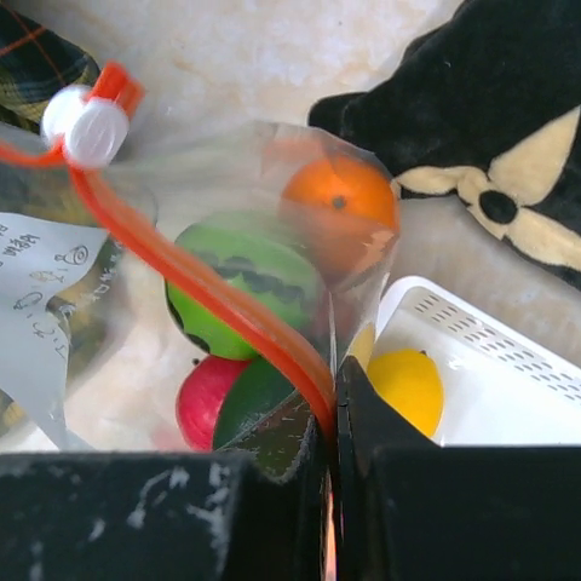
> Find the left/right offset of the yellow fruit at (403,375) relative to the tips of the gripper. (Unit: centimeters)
Close to 4.2 cm to the right.
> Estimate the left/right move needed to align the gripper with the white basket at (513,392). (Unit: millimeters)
139 mm to the right to line up with the white basket at (513,392).
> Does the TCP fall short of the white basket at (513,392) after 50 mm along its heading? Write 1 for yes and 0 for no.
1
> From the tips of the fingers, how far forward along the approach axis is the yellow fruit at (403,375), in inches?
3.4 in more.
